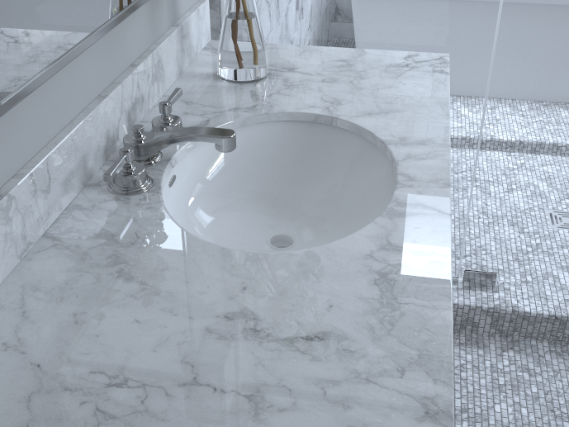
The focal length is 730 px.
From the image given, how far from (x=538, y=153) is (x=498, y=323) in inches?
95.1

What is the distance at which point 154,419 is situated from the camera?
0.80m

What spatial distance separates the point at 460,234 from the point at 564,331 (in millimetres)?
1836

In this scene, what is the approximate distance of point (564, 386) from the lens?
81.4 inches

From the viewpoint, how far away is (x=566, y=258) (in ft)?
12.4

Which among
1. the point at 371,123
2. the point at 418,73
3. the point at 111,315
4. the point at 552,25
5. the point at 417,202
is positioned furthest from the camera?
the point at 552,25

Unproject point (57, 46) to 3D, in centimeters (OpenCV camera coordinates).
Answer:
(-34, -25, 110)

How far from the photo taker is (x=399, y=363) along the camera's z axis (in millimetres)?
882

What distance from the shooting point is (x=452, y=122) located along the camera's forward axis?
4.65m

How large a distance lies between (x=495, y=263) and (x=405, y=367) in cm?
312

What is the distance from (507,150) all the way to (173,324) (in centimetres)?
383

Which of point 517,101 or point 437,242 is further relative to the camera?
point 517,101

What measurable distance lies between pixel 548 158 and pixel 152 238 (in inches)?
145

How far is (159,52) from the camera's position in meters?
1.56

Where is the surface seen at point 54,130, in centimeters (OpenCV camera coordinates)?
(-37, -13, 117)

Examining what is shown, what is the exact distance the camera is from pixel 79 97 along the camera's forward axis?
1.25 meters

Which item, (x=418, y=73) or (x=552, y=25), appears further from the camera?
(x=552, y=25)

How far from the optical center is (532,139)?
438 centimetres

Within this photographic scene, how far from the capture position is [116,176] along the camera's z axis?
48.3 inches

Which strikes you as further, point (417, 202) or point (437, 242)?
point (417, 202)

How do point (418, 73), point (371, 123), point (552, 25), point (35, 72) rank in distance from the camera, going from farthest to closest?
point (552, 25) > point (418, 73) > point (371, 123) > point (35, 72)

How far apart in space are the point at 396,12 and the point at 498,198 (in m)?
1.61

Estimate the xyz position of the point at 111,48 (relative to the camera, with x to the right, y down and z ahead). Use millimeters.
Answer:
(-322, -307, 1359)
